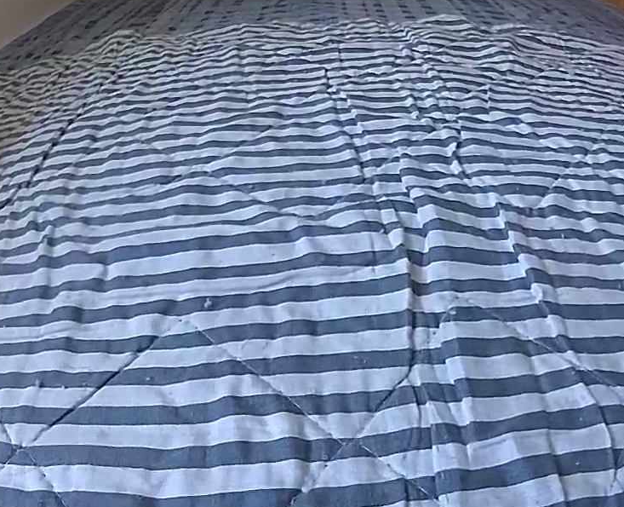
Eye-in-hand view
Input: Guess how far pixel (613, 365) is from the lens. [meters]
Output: Maybe 0.208m.
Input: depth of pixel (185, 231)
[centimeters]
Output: Maybe 29.8cm.
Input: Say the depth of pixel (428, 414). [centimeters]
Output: About 19.7cm from the camera.
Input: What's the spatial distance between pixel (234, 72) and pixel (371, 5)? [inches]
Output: Straight line: 15.3in.
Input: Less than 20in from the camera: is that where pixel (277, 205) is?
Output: Yes.
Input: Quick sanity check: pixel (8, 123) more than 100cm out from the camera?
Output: No.
